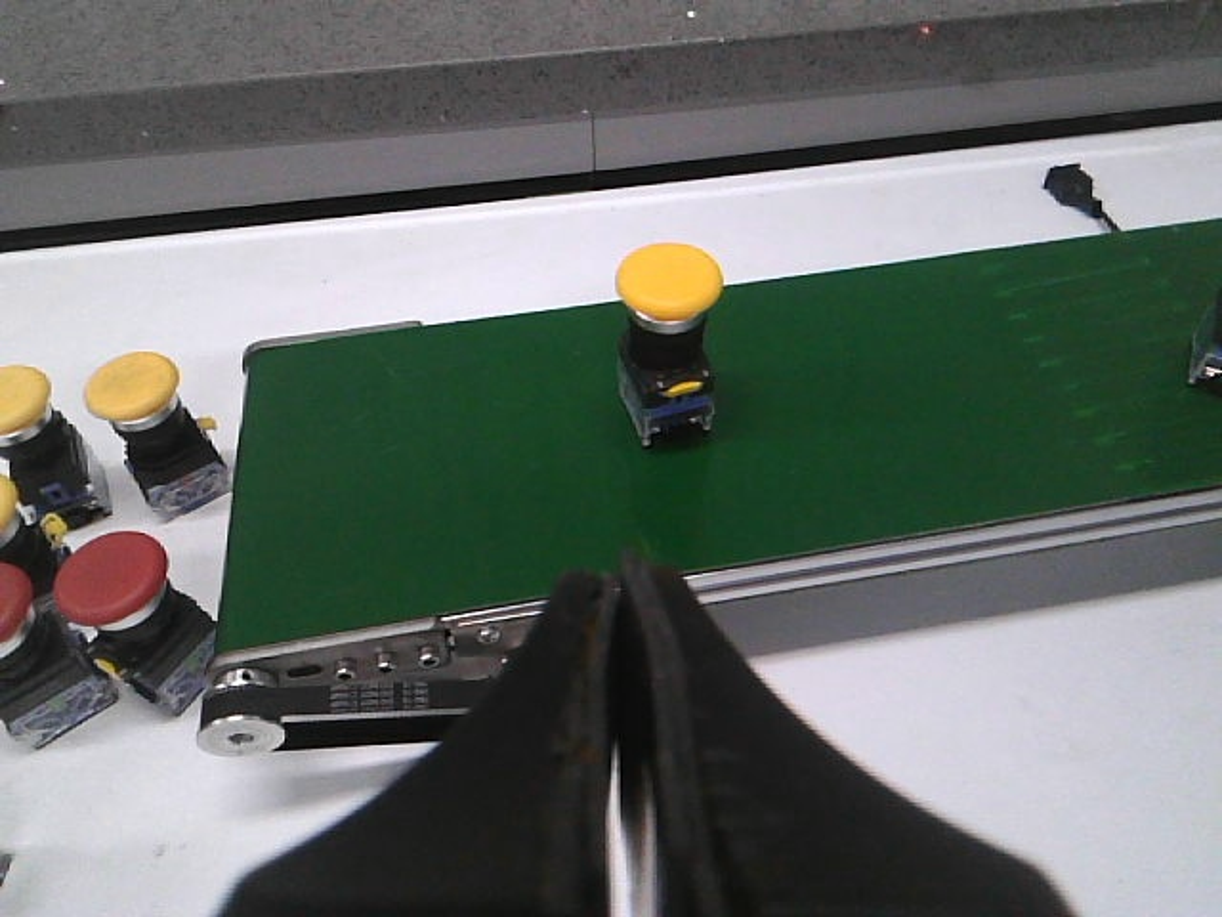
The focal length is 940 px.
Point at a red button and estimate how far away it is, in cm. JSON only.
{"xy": [111, 577], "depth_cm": 33.7}
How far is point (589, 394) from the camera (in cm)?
40.0
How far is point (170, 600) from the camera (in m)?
0.355
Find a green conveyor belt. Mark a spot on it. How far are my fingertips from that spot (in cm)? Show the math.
Where the fingertips would meet: pixel (609, 687), depth ≈ 11.6 cm
Green conveyor belt: pixel (434, 469), depth ≈ 37.5 cm
Forward = object depth - fingertip depth = 37.5 - 11.6 = 25.9 cm
Right of the fingertips ≈ -7.1 cm
Down from the fingertips ≈ -1.3 cm
Total distance = √(forward² + right² + down²) = √(25.9² + (-7.1)² + (-1.3)²) = 26.9 cm
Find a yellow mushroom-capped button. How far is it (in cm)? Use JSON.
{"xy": [23, 386], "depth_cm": 40.0}
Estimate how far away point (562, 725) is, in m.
0.077
